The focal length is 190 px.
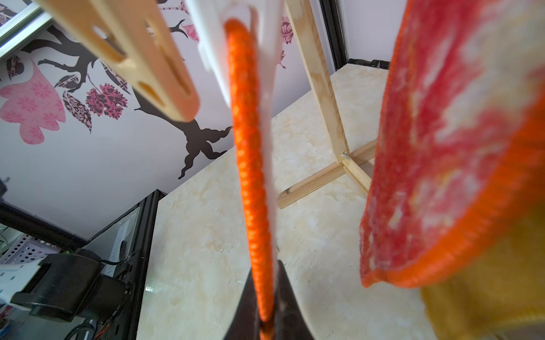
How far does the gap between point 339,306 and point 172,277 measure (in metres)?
0.307

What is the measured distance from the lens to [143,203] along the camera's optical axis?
2.017ft

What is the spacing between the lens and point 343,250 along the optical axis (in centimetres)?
25.6

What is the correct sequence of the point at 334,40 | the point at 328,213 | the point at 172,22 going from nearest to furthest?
1. the point at 328,213
2. the point at 172,22
3. the point at 334,40

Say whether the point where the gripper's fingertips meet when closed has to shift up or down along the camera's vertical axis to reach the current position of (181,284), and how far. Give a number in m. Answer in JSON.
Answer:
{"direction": "down", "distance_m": 0.154}

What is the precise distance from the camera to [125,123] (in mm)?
522

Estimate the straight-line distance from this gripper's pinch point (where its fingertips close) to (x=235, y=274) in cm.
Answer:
24.8

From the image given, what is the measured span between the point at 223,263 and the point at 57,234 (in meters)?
0.611

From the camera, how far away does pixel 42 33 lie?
0.390 m

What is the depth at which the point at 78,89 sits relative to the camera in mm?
456

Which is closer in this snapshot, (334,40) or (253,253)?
(253,253)

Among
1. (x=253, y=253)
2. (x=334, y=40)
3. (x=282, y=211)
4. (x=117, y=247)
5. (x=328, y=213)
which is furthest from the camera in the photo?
(x=334, y=40)

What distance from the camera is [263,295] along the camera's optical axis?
6.3 centimetres

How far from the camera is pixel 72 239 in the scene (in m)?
0.605

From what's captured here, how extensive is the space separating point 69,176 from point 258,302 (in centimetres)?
72.3

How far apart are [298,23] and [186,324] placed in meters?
0.414

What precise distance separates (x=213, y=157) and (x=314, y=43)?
1.676 feet

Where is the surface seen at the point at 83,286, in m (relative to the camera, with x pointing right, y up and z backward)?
(-0.293, -0.186, -0.307)

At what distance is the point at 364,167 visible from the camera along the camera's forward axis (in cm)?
32.1

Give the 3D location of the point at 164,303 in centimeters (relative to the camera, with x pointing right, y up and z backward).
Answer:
(-17.8, -23.1, -33.7)

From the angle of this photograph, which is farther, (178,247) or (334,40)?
(334,40)

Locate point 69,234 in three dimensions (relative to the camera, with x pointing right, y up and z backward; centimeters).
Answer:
(-62.4, -21.1, -60.6)

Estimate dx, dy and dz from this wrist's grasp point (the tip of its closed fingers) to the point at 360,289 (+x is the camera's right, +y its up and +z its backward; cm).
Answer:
(10.9, -8.6, -12.6)

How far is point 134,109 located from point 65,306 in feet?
1.348

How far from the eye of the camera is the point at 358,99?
0.442m

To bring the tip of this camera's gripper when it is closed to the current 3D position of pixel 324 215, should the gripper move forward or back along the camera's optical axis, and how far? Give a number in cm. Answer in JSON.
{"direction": "forward", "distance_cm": 20.6}
